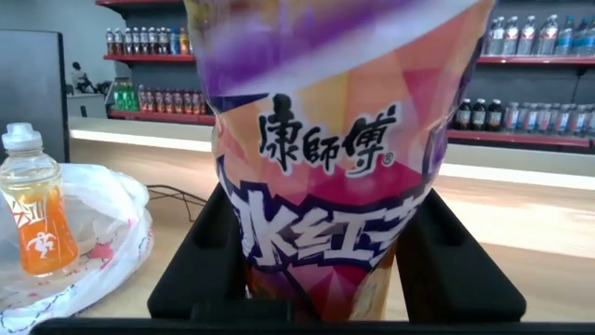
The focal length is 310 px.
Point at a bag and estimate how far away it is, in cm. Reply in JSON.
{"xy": [106, 196], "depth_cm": 53.4}
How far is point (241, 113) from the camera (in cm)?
6.0
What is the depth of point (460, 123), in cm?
173.7
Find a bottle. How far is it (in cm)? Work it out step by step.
Pixel: (30, 170)
Opposite edges: (17, 123), (52, 275)
Apparent span = √((52 - 17)² + (275 - 123)²) = 156 px
True span ≈ 23.5 cm
Distance = focal length · true span / apparent span = 310 · 23.5 / 156 = 46.7 cm
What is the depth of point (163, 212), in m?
0.688
